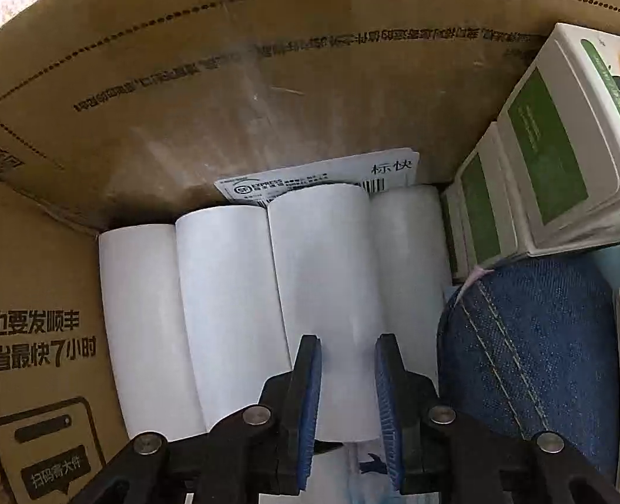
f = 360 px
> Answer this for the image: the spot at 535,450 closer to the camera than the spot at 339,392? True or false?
true
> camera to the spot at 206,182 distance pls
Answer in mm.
130mm
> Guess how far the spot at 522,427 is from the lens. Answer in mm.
103mm
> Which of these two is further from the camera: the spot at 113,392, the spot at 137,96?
the spot at 113,392
